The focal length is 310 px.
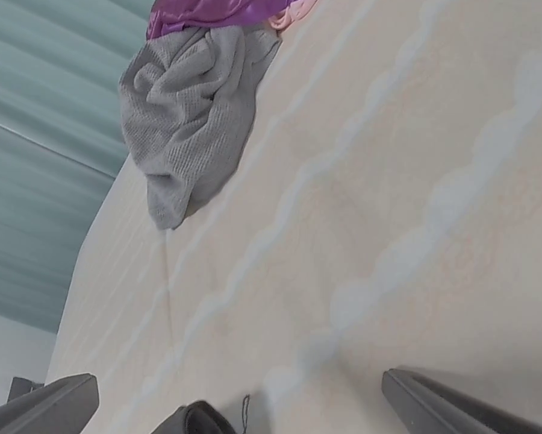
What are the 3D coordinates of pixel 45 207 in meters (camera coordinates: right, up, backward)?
(-1.303, 0.065, -1.533)

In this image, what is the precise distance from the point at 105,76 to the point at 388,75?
1497 millimetres

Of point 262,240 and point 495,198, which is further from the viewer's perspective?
point 262,240

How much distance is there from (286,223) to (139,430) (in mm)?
205

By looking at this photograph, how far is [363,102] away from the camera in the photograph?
165 millimetres

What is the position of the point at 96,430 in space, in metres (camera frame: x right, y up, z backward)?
(-0.196, -0.247, -0.280)

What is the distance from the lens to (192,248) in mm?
264

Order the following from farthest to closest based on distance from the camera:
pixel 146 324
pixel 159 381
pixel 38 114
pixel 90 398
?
pixel 38 114, pixel 146 324, pixel 159 381, pixel 90 398

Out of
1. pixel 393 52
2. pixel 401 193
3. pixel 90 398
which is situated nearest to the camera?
pixel 90 398

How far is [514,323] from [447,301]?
22 millimetres

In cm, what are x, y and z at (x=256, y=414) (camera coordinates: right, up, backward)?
(-0.5, -9.2, -13.1)

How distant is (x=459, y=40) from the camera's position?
12.6 centimetres

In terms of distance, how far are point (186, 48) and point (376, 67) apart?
200mm

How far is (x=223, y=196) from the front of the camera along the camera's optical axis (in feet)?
0.84

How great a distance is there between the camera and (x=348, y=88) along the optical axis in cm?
18.1

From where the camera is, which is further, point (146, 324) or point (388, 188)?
point (146, 324)

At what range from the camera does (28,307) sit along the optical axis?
1.92 m

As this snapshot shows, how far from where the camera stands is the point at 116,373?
29.3cm

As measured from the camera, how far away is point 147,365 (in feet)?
0.79

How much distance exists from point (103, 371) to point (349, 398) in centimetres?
35.8

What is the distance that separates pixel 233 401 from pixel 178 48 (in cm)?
30.1

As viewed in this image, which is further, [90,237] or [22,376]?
[22,376]

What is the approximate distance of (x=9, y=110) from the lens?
1.17m
